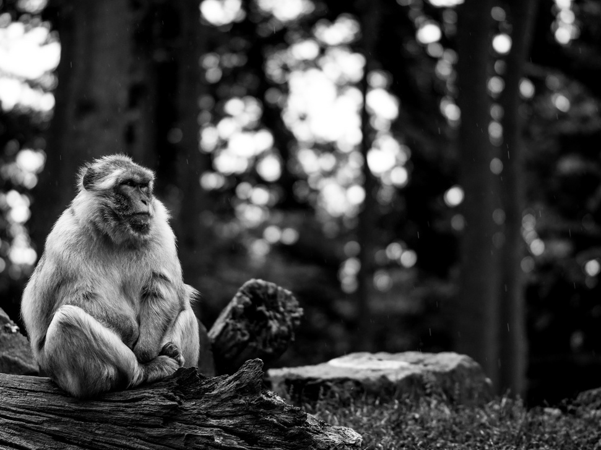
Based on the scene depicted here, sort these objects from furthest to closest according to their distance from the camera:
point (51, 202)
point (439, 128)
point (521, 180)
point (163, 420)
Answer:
point (439, 128)
point (521, 180)
point (51, 202)
point (163, 420)

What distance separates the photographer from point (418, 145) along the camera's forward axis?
22087 mm

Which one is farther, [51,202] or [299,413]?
[51,202]

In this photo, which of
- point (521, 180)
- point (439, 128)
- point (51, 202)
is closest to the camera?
point (51, 202)

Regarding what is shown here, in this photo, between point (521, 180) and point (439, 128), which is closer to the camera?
point (521, 180)

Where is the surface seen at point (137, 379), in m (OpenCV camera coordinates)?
(-1.01, 0.96, 5.73)

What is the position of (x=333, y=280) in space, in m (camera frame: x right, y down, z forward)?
(0.90, 1.51, 24.87)

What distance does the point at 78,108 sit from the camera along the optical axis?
10.4m

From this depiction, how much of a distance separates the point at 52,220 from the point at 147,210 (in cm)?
459

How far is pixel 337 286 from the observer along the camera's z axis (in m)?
24.8

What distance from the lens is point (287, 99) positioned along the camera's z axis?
21.9 meters

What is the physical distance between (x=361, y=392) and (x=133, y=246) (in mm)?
3745

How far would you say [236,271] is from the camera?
22238 mm

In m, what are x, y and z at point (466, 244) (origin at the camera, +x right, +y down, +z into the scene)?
(2.35, 0.28, 13.07)

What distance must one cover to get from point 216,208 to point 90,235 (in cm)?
1715

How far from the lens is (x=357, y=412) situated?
8.01 m

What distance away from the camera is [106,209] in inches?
236

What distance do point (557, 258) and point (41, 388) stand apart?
55.0 ft

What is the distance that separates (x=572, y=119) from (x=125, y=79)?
1271cm

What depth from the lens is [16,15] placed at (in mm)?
16299

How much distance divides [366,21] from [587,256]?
283 inches

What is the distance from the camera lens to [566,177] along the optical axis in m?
21.7

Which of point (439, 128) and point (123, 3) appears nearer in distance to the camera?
point (123, 3)
